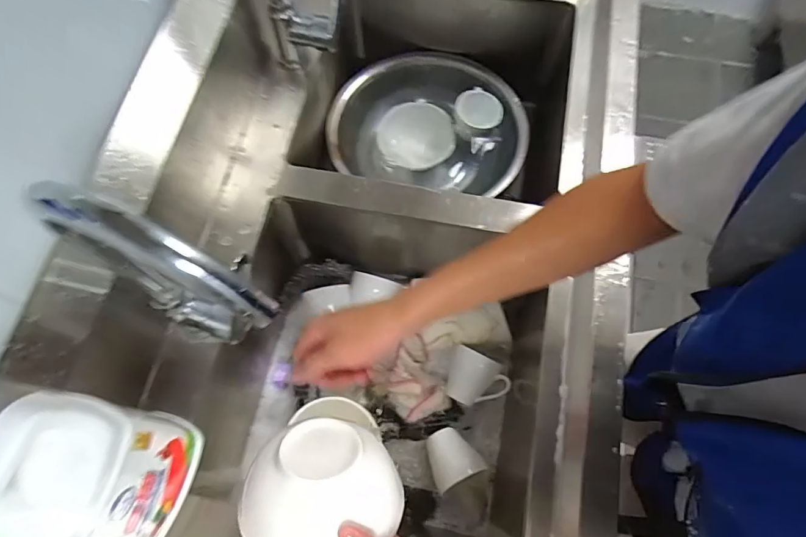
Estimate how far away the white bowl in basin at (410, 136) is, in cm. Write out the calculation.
Opposite edges: (374, 135), (456, 135)
Real span ≈ 15.3 cm
Span in the image = 456 − 374 = 82 px
Focal length ≈ 450 px
Distance from the camera = focal length × real span / span in the image = 450 × 15.3 / 82 = 84.0 cm
